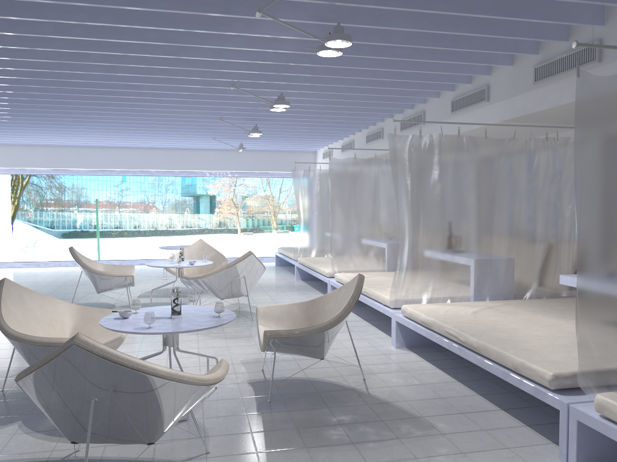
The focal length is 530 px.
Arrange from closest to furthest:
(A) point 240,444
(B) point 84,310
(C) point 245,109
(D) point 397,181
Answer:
(A) point 240,444, (B) point 84,310, (D) point 397,181, (C) point 245,109

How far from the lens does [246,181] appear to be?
13.3 meters

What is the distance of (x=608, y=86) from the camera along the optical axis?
8.12ft

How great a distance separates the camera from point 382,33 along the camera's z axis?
401 cm

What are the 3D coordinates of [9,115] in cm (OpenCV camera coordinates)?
(-407, -157, 728)

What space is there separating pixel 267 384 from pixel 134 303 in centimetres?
106

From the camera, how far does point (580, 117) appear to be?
2.45 meters

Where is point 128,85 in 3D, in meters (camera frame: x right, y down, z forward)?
(-1.89, -1.53, 5.61)

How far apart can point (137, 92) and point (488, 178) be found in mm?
3869

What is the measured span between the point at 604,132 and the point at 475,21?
168 centimetres

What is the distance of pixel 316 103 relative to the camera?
6416mm

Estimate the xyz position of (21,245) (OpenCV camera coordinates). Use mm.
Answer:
(-6580, 338, 12246)

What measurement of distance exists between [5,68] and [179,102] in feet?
6.63

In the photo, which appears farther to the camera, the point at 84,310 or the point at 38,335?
the point at 84,310

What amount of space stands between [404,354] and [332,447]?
1.85m

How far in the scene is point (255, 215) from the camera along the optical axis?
13.4 metres

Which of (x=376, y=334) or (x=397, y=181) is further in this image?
(x=376, y=334)

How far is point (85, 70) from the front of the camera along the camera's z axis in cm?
487

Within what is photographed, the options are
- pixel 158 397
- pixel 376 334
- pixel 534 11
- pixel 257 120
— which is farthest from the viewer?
pixel 257 120

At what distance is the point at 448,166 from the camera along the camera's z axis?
4703mm

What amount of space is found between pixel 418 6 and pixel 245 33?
122cm

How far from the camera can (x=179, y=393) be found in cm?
218

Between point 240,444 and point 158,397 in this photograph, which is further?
point 240,444
